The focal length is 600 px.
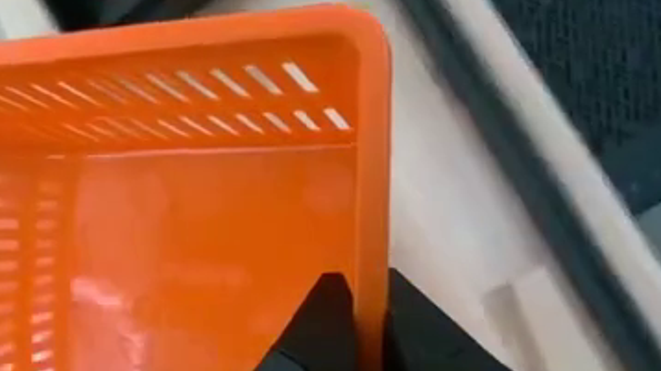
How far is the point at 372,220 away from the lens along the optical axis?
0.088 meters

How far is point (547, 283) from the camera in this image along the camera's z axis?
360mm

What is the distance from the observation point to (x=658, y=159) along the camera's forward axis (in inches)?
44.26

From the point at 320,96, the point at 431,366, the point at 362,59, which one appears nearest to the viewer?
the point at 431,366

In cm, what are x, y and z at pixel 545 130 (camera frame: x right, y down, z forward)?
(13.0, -3.4, 37.7)

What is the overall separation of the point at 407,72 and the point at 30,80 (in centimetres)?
31.2

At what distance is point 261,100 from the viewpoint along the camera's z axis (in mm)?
124

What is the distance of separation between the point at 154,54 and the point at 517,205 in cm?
30.9

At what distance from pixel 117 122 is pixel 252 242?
4.7 centimetres

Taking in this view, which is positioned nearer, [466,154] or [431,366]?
[431,366]

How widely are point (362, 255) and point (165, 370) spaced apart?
9.8 cm

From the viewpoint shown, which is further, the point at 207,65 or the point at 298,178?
the point at 298,178

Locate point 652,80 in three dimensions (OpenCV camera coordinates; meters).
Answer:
(0.591, -0.194, 1.151)

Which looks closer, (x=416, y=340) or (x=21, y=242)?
(x=416, y=340)

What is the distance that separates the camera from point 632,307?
0.341 m

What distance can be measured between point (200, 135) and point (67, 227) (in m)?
0.056

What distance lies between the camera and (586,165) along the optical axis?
1.216 ft

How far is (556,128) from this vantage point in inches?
14.89

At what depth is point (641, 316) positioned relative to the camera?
34.0cm

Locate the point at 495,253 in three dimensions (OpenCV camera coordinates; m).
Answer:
(0.099, 0.041, 0.369)

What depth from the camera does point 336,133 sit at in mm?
146

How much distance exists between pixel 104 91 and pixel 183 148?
4.6 centimetres

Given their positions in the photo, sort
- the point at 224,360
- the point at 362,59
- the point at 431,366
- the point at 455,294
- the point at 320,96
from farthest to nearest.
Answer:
the point at 455,294, the point at 224,360, the point at 320,96, the point at 362,59, the point at 431,366
